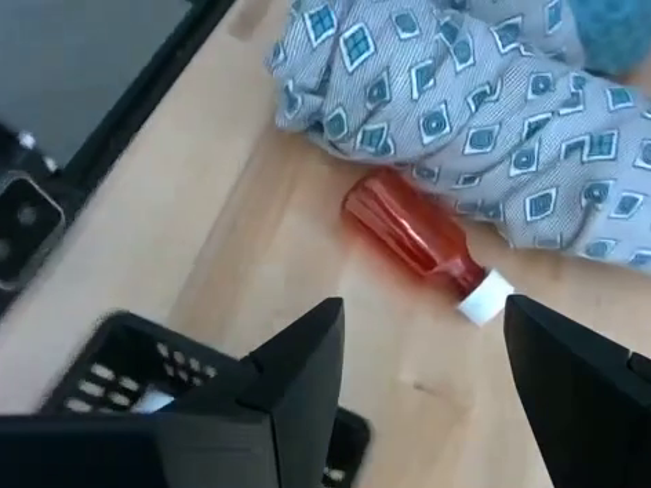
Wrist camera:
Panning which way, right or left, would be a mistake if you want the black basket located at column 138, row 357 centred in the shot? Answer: Right.
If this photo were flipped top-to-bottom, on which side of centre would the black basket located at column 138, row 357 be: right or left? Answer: Left.
